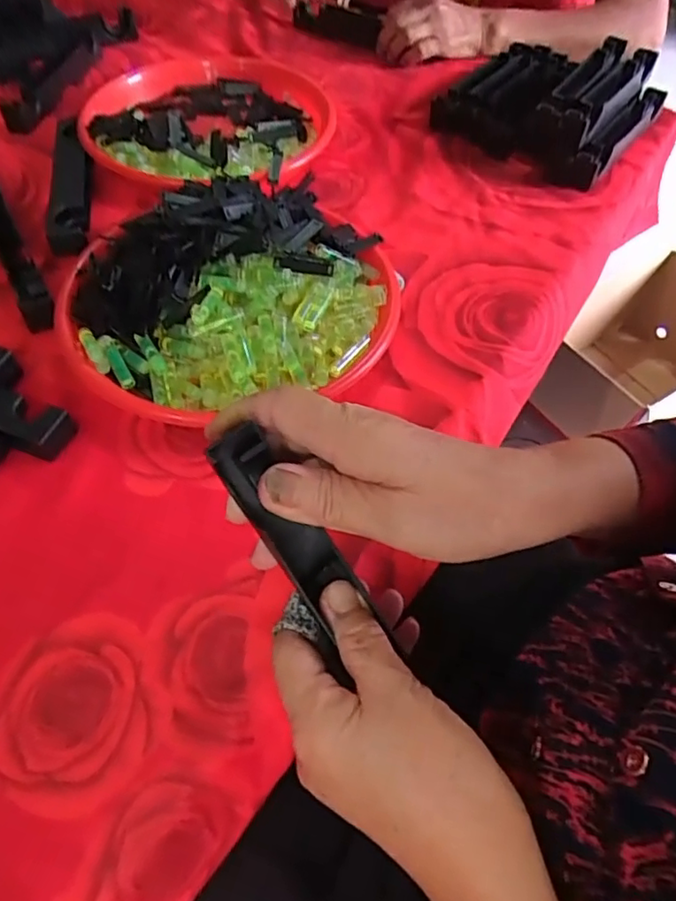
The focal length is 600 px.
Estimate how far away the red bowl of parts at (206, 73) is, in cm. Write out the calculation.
Edge pixels: (77, 130), (336, 115)
Actual span ≈ 26.9 cm
Span in the image = √((336 − 77)² + (130 − 115)²) = 259 px
Depth = focal length × actual span / span in the image = 600 × 26.9 / 259 = 62.3 cm
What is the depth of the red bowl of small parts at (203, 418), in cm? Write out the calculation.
Edge pixels: (54, 314), (393, 340)
Actual span ≈ 25.8 cm
Span in the image = √((393 − 54)² + (340 − 314)²) = 340 px
Depth = focal length × actual span / span in the image = 600 × 25.8 / 340 = 45.5 cm
